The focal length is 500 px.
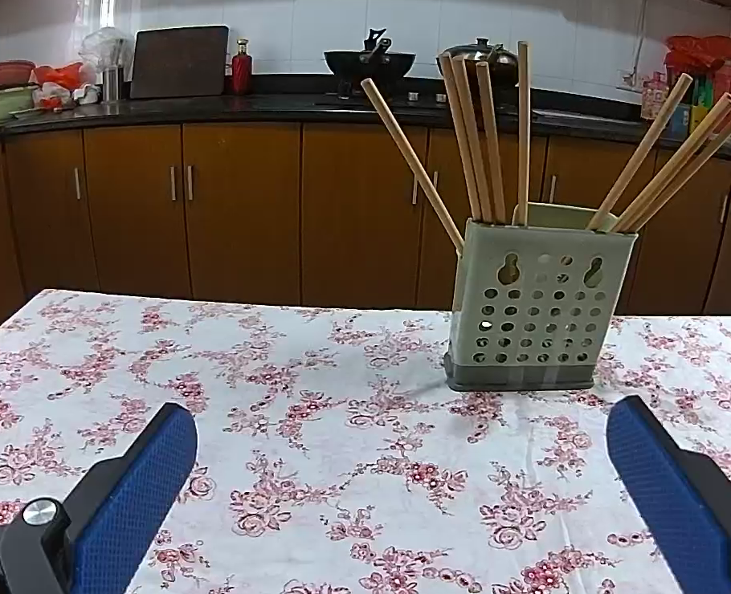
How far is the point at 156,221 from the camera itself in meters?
1.500

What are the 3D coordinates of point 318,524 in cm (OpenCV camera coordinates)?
(-2.9, 13.1, 26.4)

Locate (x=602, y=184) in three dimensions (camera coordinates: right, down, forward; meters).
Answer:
(0.765, -0.360, 1.449)

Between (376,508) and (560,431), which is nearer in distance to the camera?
(376,508)

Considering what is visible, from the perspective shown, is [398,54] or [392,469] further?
[398,54]

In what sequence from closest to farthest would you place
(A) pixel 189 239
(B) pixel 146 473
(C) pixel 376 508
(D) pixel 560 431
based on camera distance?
(B) pixel 146 473, (C) pixel 376 508, (D) pixel 560 431, (A) pixel 189 239

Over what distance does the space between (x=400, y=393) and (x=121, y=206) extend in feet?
4.652

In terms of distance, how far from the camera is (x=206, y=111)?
138.2cm

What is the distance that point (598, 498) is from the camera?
0.277m

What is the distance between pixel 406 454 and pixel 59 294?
0.438 m

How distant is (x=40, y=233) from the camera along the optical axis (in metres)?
1.512

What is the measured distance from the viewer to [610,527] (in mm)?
253

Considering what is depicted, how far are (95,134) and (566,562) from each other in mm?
1645

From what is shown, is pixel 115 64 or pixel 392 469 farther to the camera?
pixel 115 64

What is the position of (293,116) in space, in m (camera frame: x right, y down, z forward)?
(-0.216, -0.522, 1.372)

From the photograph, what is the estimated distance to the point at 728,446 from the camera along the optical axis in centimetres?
30.3

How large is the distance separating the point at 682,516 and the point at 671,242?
70.69 inches

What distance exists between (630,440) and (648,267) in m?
1.754

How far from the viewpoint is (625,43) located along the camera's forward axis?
68.18 inches

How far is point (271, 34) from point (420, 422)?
1851 mm

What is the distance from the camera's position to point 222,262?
5.137 feet

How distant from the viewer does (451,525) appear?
0.265 metres

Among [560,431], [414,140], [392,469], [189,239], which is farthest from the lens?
[189,239]
